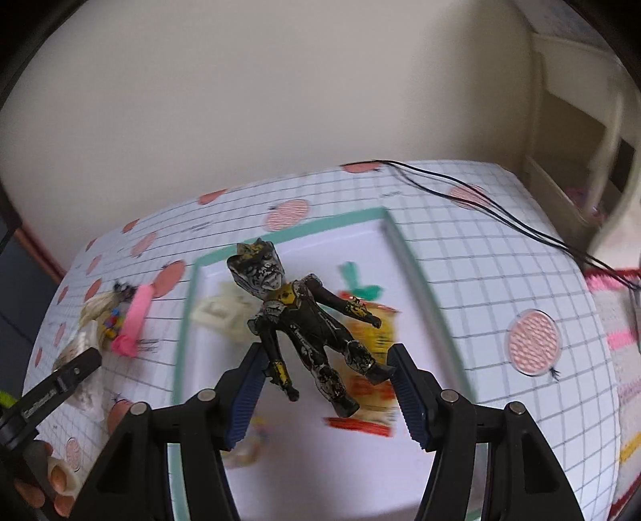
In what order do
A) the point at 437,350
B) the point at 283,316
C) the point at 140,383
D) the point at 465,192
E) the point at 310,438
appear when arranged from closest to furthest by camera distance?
the point at 283,316 → the point at 310,438 → the point at 437,350 → the point at 140,383 → the point at 465,192

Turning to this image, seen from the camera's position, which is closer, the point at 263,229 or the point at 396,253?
the point at 396,253

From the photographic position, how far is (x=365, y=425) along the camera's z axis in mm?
156

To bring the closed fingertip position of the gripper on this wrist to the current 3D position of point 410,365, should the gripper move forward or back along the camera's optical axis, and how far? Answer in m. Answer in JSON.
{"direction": "back", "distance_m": 0.037}

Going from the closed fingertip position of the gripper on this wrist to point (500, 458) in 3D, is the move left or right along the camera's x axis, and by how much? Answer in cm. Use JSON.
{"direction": "right", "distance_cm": 5.3}

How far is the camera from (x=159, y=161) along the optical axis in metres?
0.408

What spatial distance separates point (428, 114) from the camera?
1.074 feet

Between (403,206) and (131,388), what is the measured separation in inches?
16.29

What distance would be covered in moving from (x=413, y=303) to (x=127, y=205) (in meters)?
0.714

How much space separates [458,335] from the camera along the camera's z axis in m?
0.185

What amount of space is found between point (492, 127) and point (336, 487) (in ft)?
1.856

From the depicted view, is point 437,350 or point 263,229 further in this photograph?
point 263,229

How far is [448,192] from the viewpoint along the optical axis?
299mm

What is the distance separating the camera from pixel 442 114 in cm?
32.2

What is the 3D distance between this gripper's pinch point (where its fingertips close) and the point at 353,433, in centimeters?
8.0

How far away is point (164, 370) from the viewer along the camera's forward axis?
21.9 centimetres

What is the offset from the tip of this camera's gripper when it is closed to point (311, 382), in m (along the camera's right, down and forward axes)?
(-0.012, 0.043, 0.057)

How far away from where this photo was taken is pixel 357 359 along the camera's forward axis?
4.14 inches

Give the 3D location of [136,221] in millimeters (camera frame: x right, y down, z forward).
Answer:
(-491, -162, 491)

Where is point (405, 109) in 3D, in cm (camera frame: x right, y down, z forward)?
(13.7, -29.6, 32.9)

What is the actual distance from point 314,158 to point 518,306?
402mm

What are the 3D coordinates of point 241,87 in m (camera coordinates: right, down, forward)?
(-0.143, -0.337, 0.308)

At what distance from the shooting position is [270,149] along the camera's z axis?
1.328 feet

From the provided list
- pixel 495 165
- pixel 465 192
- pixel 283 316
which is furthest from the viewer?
pixel 495 165

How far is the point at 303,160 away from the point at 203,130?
0.213m

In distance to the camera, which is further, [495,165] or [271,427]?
[495,165]

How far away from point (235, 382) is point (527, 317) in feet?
0.797
